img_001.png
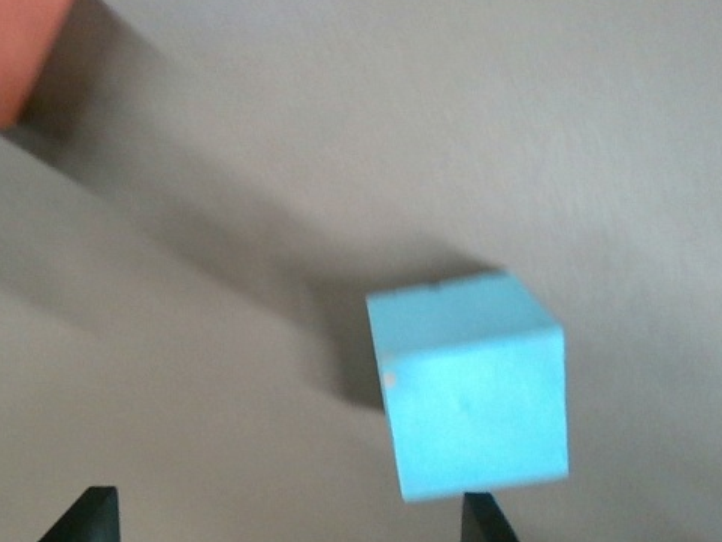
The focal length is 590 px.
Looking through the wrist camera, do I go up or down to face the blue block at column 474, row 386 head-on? up
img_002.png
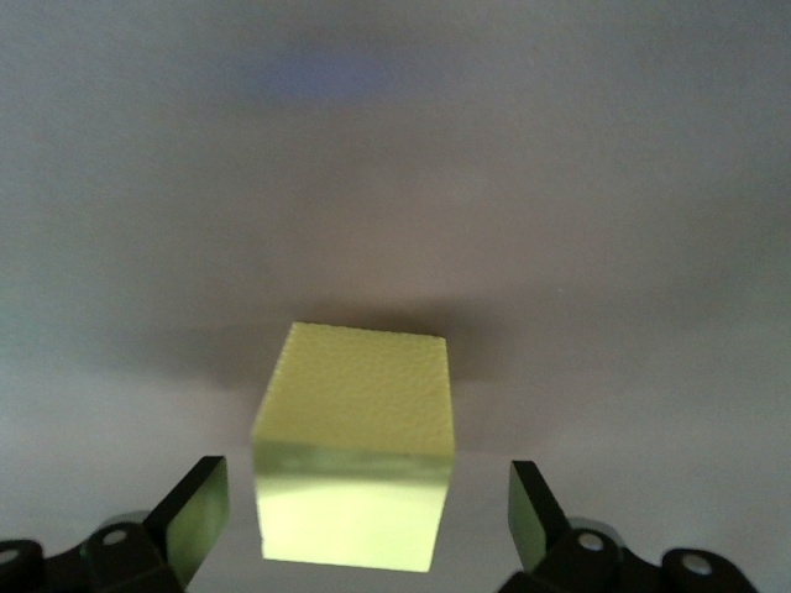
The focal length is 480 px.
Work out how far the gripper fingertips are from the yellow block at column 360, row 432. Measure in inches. 1.4 inches
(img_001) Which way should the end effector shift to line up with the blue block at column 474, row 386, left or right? right
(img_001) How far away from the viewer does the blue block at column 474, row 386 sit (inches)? 7.4 inches
